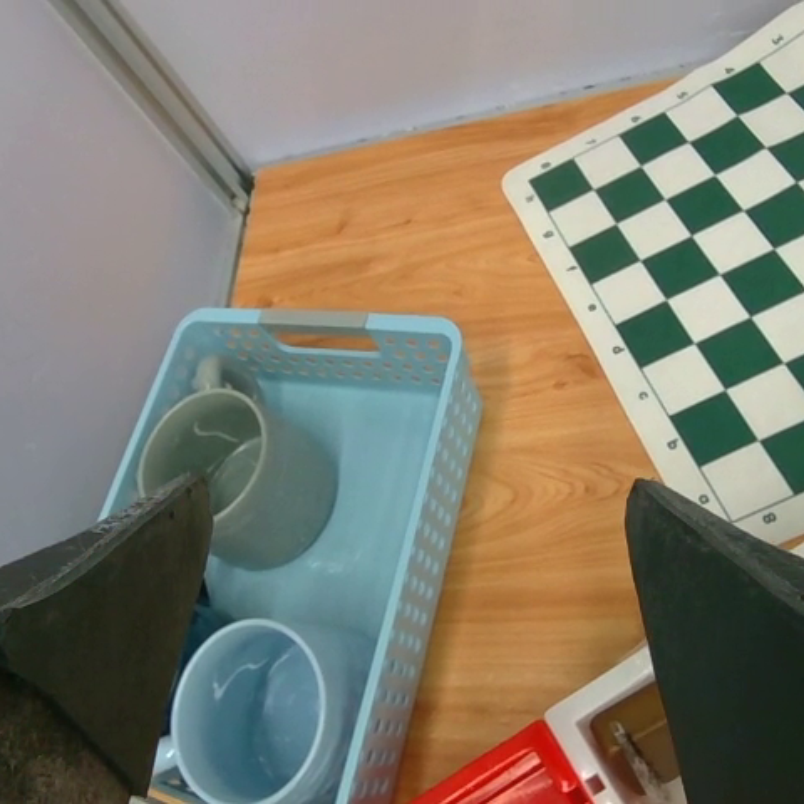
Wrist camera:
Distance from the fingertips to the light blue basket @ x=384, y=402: 0.36 meters.
